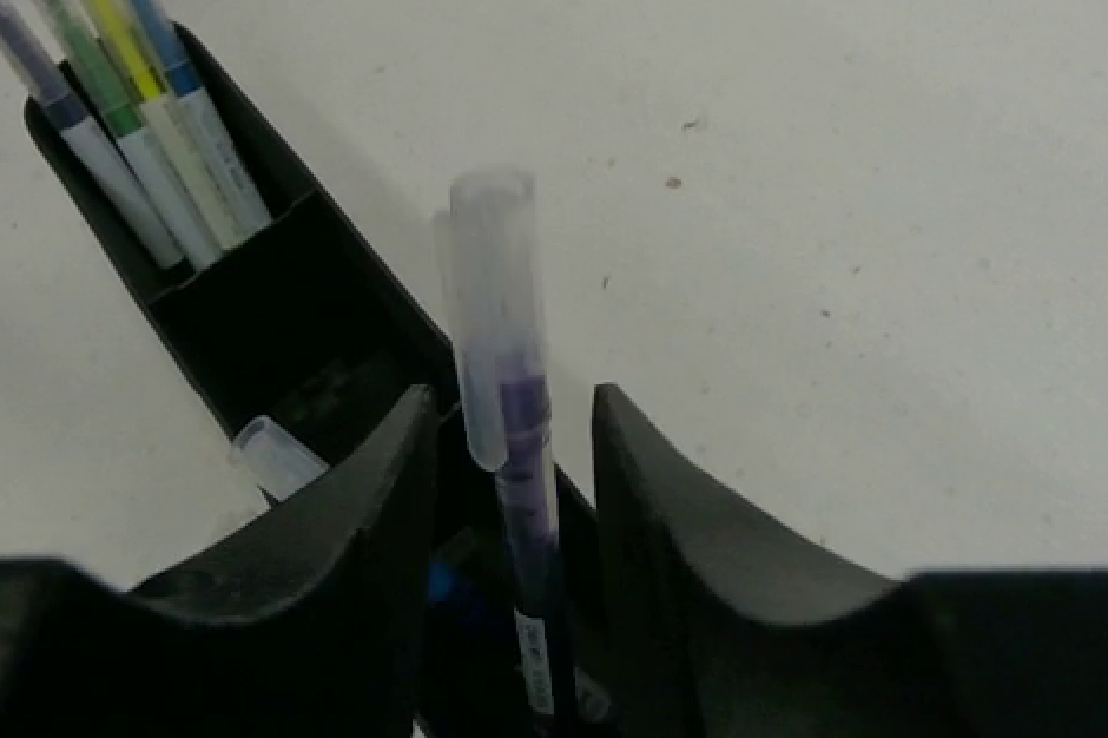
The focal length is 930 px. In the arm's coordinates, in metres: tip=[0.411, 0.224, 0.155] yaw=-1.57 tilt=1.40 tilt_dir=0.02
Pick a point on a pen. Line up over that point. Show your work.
Pen: at (10, 31)
Spot straight below the gripper: (568, 581)
Error right in the image ≈ -0.138 m
Error up in the image ≈ 0.118 m
Image right, in the arm's axes = (cos(yaw), sin(yaw)) = (cos(-1.57), sin(-1.57)) = (0.001, -1.000)
Image up, in the arm's axes = (-sin(yaw), cos(yaw)) = (1.000, 0.001)
Move = error right * image right + error up * image up = -0.138 * (0.001, -1.000) + 0.118 * (1.000, 0.001) = (0.118, 0.138) m
Target = tip + move = (0.411, 0.224) + (0.118, 0.138) = (0.529, 0.362) m
Length of the move = sqrt(0.118^2 + 0.138^2) = 0.182 m
Lined up before moving (within 0.02 m)? 0.182 >= 0.02, so no
